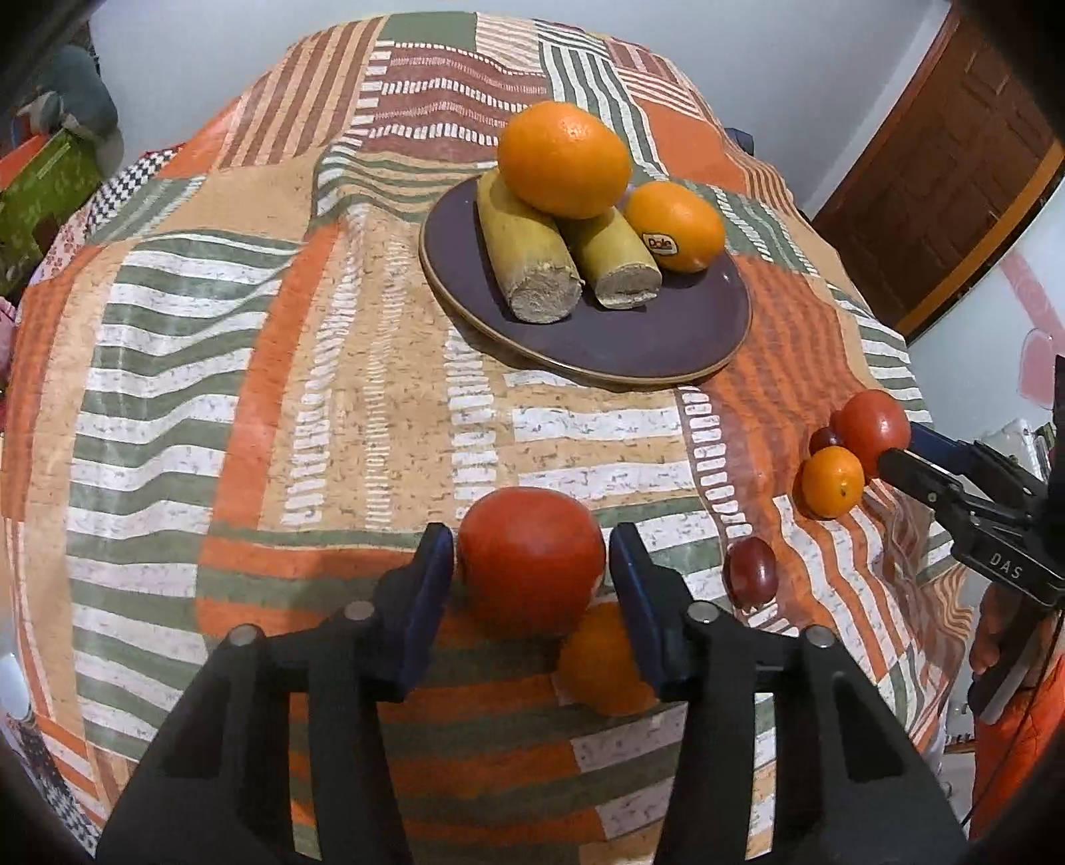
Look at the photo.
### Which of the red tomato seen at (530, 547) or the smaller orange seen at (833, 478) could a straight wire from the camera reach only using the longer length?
the smaller orange

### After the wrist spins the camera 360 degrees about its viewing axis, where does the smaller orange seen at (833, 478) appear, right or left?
right

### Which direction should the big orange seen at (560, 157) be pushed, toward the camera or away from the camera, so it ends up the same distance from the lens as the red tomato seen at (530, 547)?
toward the camera

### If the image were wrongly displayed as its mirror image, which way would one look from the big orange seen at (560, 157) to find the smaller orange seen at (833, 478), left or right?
left

